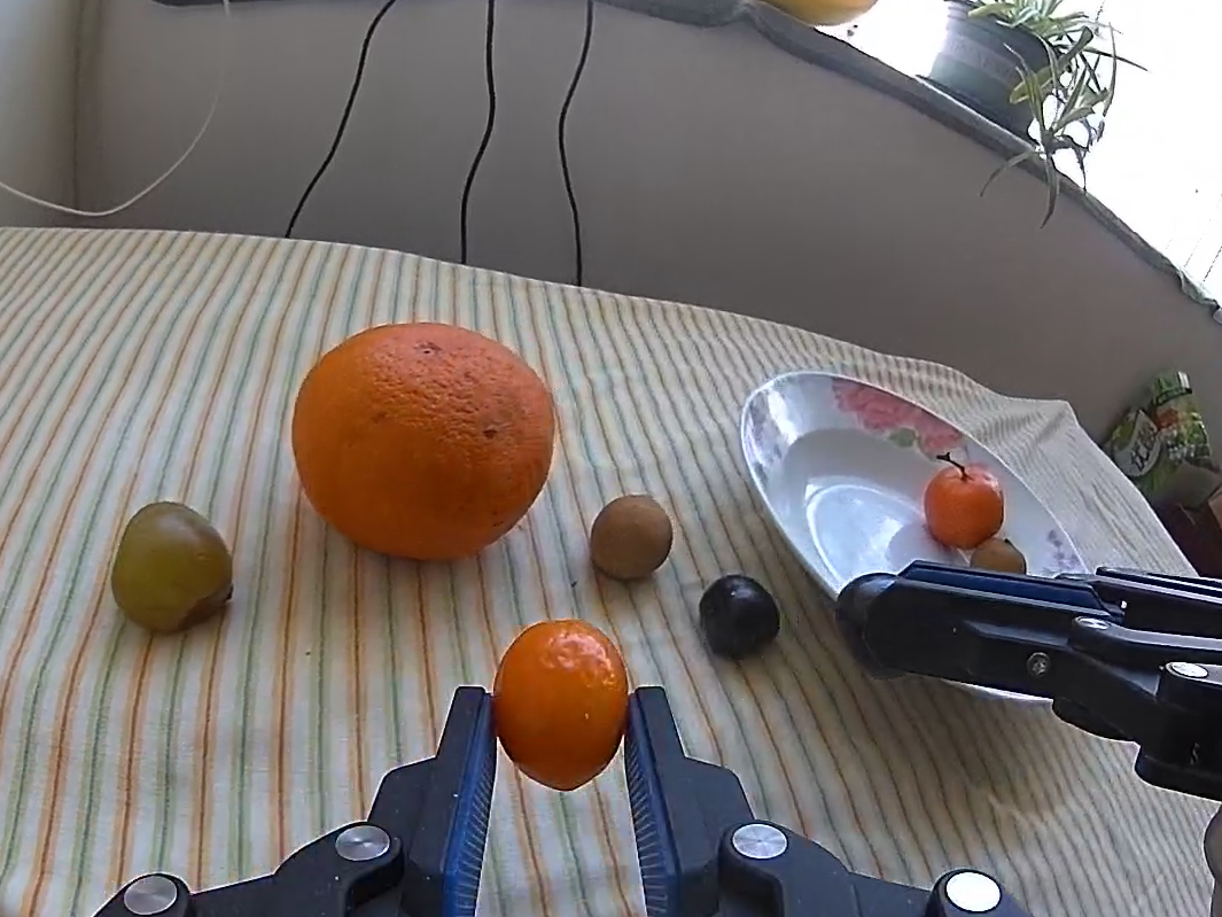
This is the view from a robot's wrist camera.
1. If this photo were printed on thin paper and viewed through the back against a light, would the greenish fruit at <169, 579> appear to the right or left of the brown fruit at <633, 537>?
right
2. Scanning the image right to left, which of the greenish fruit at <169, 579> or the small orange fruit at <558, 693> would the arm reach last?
the greenish fruit
